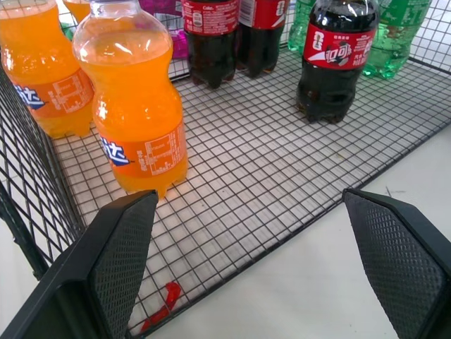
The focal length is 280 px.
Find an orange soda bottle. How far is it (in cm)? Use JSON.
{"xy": [135, 106], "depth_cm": 17.7}
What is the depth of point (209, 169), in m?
0.260
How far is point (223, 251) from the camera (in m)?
0.203
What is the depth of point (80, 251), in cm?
6.4
